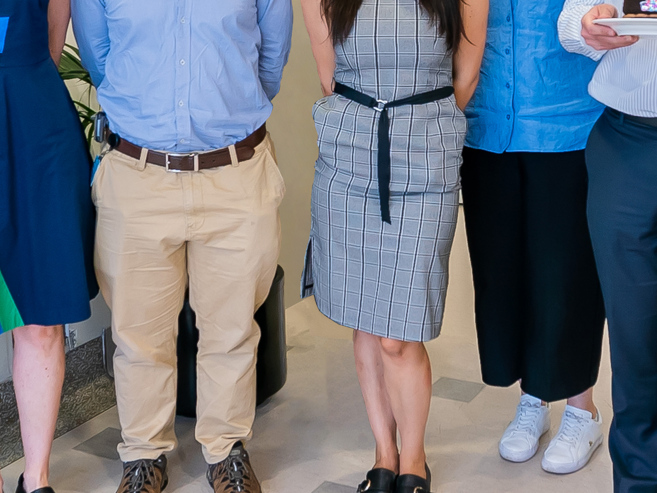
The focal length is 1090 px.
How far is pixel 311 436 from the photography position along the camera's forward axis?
3.16 meters

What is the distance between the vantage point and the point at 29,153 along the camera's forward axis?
2.42m

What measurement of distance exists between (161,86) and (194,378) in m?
1.07

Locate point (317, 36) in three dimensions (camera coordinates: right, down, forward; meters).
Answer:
(-0.02, -0.48, 2.44)

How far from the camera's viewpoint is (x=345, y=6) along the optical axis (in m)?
2.34

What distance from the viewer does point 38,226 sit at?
248 cm

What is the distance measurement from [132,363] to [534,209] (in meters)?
1.01

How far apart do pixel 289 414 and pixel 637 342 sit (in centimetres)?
130

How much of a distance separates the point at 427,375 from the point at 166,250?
0.67 m

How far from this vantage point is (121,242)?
8.33ft

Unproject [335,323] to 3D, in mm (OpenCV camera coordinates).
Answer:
(24, 221, 3281)

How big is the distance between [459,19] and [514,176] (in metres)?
0.42

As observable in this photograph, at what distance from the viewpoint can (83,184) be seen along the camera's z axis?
2.52 meters

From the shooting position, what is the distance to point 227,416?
2.73 meters

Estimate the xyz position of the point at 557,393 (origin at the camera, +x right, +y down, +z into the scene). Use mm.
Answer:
(575, 364, 2753)

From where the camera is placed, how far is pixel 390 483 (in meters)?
2.68

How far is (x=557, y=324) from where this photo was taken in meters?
2.66
